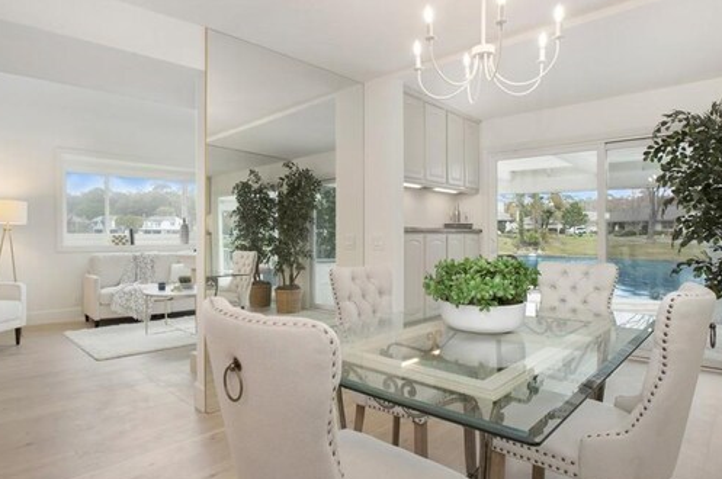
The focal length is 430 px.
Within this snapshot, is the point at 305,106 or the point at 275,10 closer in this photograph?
the point at 275,10

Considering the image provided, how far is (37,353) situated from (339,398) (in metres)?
3.58

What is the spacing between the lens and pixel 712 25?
288 cm

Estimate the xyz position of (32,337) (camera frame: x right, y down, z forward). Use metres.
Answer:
(-3.73, 1.11, 4.65)

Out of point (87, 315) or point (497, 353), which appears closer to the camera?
point (497, 353)

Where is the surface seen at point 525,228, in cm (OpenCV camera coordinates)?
(186, -14, 506)

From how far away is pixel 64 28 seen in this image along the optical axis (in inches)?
86.6

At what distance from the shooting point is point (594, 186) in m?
4.59

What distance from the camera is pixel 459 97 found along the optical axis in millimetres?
4359

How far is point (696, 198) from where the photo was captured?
11.2 feet

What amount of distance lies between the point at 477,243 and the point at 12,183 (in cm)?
577

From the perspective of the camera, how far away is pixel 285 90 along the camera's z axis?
3.42 meters

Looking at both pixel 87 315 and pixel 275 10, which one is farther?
pixel 87 315

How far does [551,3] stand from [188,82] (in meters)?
2.44

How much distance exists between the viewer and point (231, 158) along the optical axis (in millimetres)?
3016

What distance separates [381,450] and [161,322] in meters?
4.82

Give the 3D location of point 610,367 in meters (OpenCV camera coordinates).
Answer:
(0.89, 0.46, 1.64)

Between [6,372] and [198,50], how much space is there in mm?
3165

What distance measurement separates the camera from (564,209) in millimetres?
4780

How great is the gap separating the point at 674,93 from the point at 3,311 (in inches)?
268

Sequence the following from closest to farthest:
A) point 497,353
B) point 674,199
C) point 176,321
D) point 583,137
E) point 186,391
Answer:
point 497,353 → point 186,391 → point 674,199 → point 583,137 → point 176,321

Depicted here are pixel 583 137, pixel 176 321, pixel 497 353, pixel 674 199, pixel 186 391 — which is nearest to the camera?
pixel 497 353

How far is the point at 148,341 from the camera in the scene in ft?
14.7
